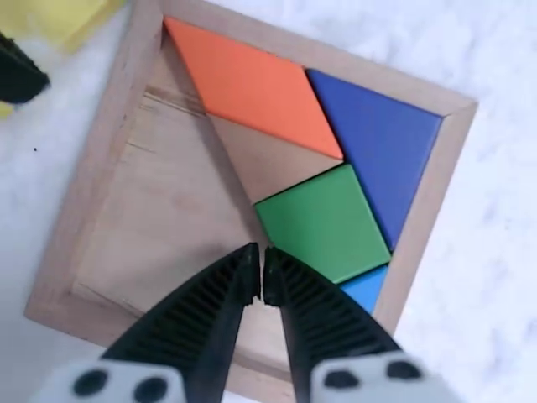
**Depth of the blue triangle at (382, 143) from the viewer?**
Approx. 12.7 centimetres.

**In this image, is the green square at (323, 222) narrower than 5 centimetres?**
Yes.

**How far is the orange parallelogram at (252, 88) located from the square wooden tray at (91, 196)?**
Approx. 6.7 centimetres.

